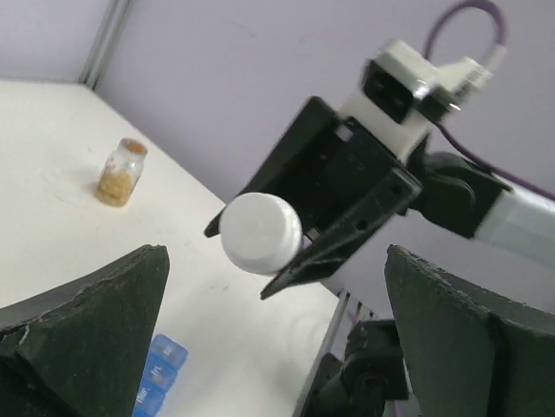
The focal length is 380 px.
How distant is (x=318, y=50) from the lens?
2.200 feet

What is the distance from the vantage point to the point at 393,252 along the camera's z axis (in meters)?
0.140

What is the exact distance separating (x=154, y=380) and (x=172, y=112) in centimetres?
58.1

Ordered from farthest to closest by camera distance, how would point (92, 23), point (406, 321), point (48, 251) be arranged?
1. point (92, 23)
2. point (48, 251)
3. point (406, 321)

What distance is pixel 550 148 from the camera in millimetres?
587

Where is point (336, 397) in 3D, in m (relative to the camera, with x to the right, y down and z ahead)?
(0.069, 0.222, 0.438)

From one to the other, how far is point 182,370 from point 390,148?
1.051 feet

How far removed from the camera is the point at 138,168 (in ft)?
1.772

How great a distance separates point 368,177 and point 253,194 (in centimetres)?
9.6

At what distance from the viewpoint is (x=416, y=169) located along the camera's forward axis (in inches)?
12.43

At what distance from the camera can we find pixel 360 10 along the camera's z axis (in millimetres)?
631

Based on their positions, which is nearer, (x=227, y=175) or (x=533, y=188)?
(x=533, y=188)

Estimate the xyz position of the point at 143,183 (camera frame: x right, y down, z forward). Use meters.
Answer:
(-0.230, -0.043, 0.640)

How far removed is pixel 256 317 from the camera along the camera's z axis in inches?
21.48

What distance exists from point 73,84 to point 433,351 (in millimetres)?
873

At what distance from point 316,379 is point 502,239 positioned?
0.308 metres

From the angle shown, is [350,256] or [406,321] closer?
[406,321]

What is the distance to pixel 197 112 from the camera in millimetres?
774

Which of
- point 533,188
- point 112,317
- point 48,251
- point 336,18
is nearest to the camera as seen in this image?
point 112,317

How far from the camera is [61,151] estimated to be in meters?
0.579

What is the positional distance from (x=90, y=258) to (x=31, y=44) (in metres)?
0.476

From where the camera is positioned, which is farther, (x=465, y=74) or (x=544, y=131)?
(x=544, y=131)

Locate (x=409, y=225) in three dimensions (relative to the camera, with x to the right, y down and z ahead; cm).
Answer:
(24.4, 3.2, 69.1)
